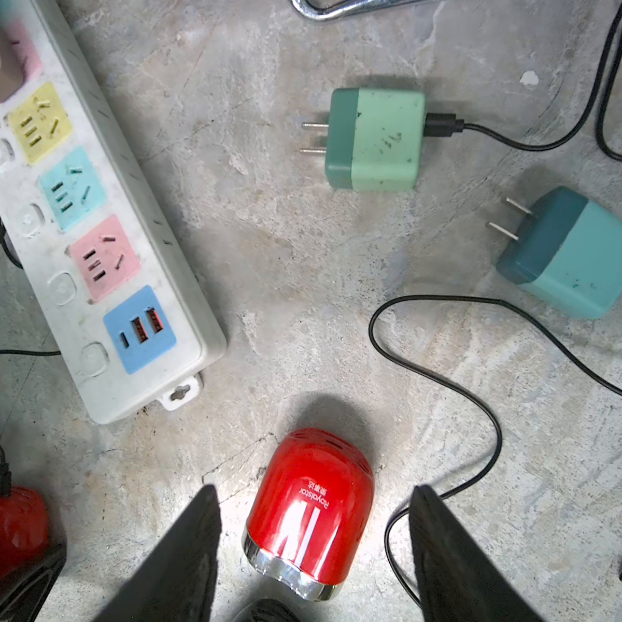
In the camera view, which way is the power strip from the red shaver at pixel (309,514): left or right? Left.
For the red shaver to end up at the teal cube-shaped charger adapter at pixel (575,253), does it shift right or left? Right.
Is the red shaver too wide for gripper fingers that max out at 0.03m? Yes.
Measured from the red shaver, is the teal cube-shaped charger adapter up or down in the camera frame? Up.
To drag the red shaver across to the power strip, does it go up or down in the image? Up.
